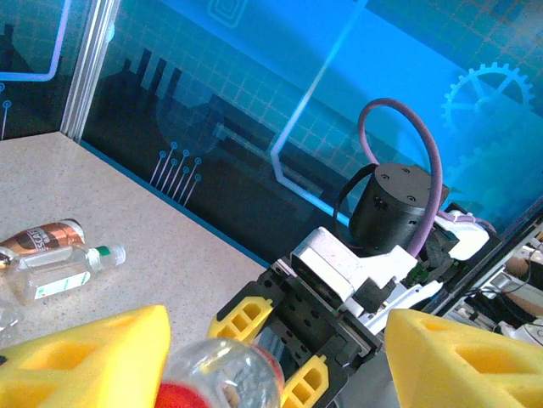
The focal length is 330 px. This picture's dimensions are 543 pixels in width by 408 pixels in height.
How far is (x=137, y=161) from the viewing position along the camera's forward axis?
2.877ft

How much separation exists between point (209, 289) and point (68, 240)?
0.276 m

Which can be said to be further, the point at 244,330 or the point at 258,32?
the point at 258,32

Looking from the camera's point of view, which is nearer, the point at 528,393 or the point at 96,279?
the point at 528,393

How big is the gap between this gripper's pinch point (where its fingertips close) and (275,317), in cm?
17.1

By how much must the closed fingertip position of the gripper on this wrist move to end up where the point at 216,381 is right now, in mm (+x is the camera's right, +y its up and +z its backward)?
(-21, -29, -24)

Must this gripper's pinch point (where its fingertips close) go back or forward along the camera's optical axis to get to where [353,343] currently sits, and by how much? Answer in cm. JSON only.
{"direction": "forward", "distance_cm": 12.9}

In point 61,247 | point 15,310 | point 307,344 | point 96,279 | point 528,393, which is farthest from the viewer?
point 96,279

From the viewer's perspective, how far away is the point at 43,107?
776 millimetres

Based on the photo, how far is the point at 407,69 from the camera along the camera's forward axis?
64.5 centimetres

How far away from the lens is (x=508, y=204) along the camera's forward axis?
0.688m

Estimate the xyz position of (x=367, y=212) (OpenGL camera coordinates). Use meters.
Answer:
(0.076, -0.007, -0.259)

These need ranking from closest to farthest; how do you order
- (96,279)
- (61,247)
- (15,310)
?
(15,310)
(61,247)
(96,279)

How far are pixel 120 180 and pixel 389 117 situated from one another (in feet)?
2.125

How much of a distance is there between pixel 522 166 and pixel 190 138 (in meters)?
0.727

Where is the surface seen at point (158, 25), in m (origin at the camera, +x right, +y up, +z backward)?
(-0.256, 0.402, -0.739)

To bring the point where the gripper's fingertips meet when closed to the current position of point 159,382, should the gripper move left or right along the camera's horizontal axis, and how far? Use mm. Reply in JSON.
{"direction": "left", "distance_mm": 34}

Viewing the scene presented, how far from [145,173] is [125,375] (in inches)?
34.58

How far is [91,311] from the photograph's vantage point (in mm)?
511

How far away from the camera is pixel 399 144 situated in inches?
27.49

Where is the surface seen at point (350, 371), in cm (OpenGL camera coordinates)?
(5.5, -11.6, -22.6)

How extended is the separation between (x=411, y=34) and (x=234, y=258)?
604 mm

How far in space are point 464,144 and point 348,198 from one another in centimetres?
26.0

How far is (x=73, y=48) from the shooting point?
29.60 inches

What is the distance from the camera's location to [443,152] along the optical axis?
2.241 feet

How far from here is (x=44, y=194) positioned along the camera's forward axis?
2.156ft

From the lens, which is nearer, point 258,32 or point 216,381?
point 216,381
